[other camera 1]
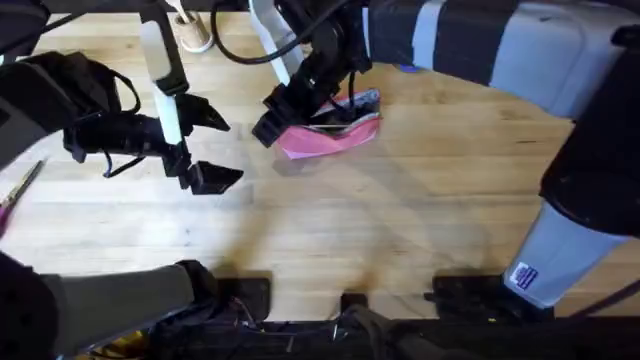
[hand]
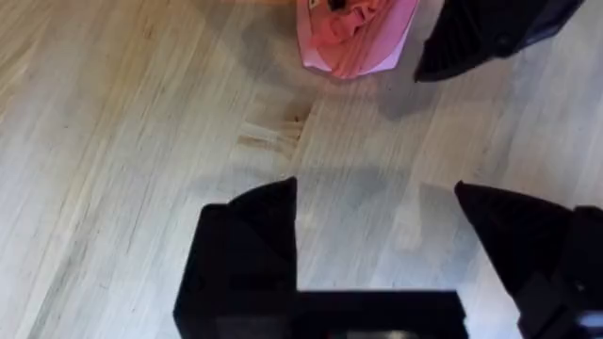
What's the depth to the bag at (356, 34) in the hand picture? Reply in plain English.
Roughly 9.9 inches from the viewpoint.
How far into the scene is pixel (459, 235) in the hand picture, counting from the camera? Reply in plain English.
It's 10.4 inches away.
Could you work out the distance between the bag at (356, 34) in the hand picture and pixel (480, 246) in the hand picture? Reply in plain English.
approx 7.3 inches
